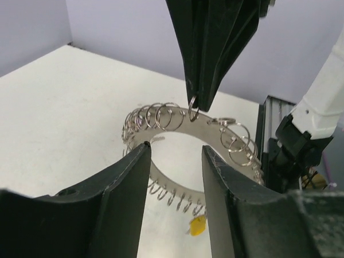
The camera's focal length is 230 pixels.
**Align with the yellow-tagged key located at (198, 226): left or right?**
Looks like right.

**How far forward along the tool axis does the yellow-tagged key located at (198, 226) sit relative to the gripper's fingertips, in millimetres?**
About 24 mm.

